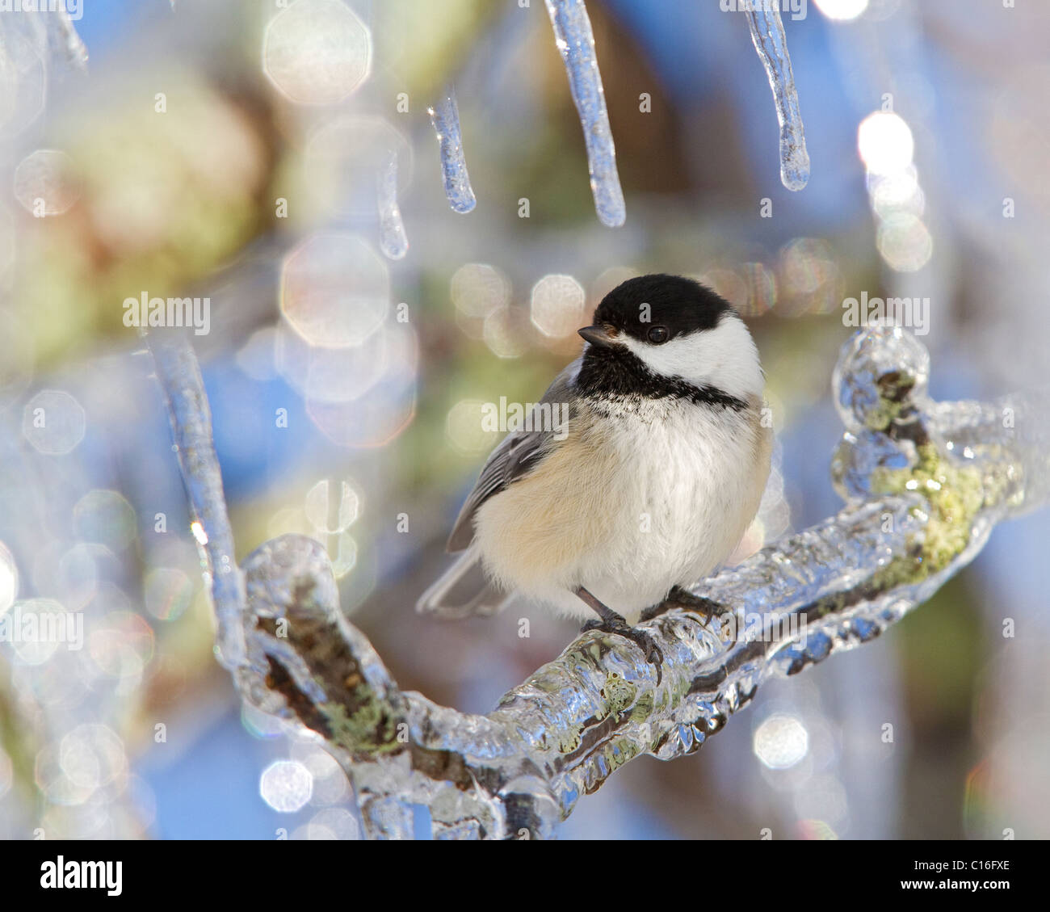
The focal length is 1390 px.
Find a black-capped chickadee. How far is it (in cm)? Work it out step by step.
Position in the image: (623, 464)
Endpoints: (479, 612), (737, 317)
Span in the image = √((737 − 479)² + (612 − 317)²) = 392 px
Real span ≈ 6.8 cm
Depth = focal length × real span / span in the image = 1390 × 6.8 / 392 = 24.1 cm
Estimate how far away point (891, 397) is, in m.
0.241
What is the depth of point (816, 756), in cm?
31.3
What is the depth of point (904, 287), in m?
0.296
